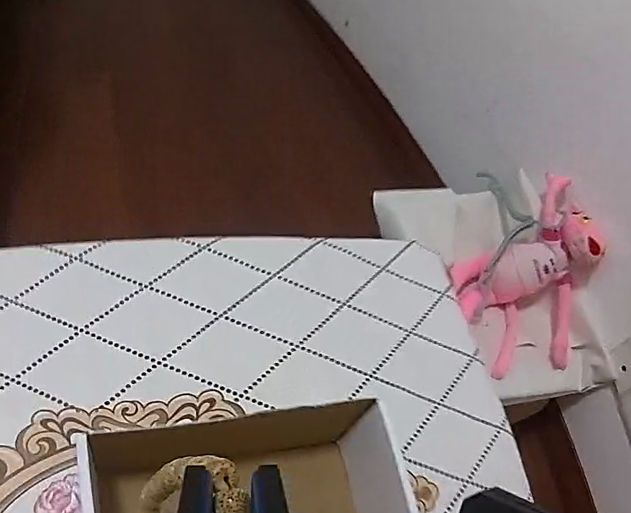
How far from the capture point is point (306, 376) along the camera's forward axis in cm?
37.4

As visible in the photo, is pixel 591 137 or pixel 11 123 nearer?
pixel 591 137

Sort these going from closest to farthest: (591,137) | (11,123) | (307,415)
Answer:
(307,415) < (591,137) < (11,123)

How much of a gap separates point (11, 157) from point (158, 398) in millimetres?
936

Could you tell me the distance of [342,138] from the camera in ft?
4.49

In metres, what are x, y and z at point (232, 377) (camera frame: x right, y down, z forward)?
(-0.057, 0.085, 0.354)

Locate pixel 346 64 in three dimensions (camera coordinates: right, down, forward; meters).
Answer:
(0.114, -0.611, 1.574)

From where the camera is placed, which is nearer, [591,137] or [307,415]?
[307,415]

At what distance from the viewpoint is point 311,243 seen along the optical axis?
1.505 feet

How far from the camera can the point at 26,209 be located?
925 millimetres

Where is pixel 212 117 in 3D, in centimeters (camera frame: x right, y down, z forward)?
(-24.8, -35.6, 126.8)

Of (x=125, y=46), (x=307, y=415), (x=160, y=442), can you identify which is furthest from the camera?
(x=125, y=46)

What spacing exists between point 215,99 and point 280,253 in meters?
1.00

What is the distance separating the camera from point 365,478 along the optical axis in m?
0.31

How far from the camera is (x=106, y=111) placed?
1.18 m

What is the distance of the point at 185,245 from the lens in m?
0.42

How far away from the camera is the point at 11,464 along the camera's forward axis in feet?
0.87

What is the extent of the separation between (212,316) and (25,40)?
55.94 inches

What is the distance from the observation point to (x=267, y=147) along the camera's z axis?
1.25 meters

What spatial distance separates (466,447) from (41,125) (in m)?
1.14

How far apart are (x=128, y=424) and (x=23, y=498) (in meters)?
0.09

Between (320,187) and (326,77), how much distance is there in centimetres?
54.0

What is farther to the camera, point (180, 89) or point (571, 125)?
point (180, 89)
